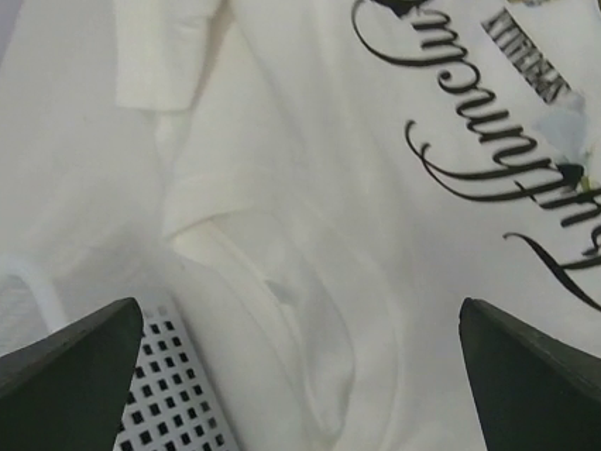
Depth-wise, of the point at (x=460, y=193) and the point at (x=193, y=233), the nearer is the point at (x=460, y=193).
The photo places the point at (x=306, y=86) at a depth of 27.9 centimetres.
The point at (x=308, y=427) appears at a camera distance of 31.2 centimetres.
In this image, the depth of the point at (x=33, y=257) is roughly 46.2 centimetres.
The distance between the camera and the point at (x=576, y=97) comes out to 20.5 centimetres.
